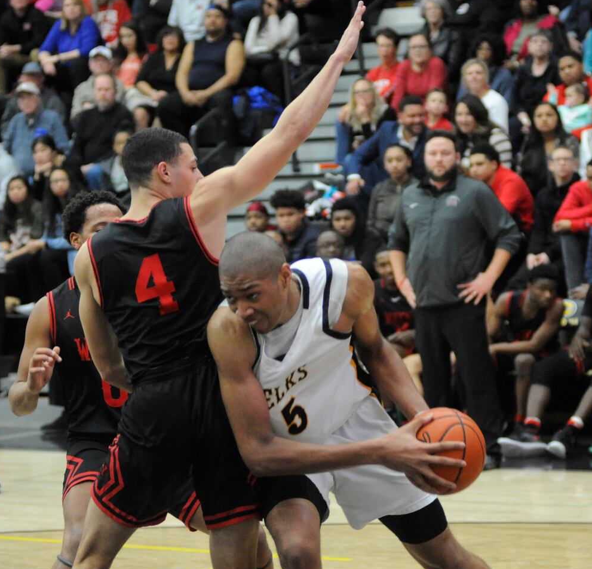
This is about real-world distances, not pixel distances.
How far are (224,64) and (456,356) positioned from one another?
17.7 ft

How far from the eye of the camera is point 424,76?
11.0 m

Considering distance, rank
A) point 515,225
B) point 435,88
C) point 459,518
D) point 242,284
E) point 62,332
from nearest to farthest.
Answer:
point 242,284 → point 62,332 → point 459,518 → point 515,225 → point 435,88

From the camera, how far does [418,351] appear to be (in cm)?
842

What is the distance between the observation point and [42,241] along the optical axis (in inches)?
457

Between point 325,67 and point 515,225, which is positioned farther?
point 515,225

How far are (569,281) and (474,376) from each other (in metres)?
1.52

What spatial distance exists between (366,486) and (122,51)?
10.6 meters

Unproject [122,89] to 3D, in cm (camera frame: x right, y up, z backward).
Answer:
(-192, 215, -1269)

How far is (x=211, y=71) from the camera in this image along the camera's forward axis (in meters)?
12.3

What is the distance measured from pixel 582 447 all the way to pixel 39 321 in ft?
16.9

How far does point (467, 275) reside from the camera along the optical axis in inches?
317

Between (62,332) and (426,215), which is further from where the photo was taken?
(426,215)

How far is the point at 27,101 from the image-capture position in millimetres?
13106

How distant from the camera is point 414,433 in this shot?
11.4ft

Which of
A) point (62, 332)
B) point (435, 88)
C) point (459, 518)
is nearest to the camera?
point (62, 332)

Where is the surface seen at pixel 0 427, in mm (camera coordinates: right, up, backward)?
(-2734, -1323, -10643)

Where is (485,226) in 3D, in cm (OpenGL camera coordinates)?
(133, 40, -807)

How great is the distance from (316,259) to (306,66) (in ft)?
30.0

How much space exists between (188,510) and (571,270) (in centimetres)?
548

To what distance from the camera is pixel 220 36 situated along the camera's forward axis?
12371mm

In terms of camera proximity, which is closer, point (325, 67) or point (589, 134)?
point (325, 67)

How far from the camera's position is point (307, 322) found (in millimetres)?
3625
